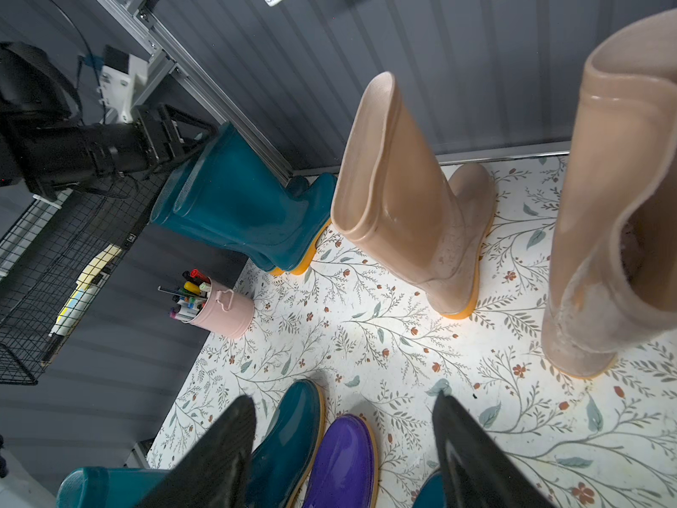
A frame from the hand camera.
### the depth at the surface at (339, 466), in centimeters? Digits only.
35.7

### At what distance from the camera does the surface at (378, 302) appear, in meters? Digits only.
0.478

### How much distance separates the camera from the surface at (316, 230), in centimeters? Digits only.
60.7

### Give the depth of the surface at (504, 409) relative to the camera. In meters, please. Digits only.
0.322

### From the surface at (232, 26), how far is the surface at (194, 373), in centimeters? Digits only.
67.0

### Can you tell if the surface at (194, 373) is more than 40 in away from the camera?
Nope

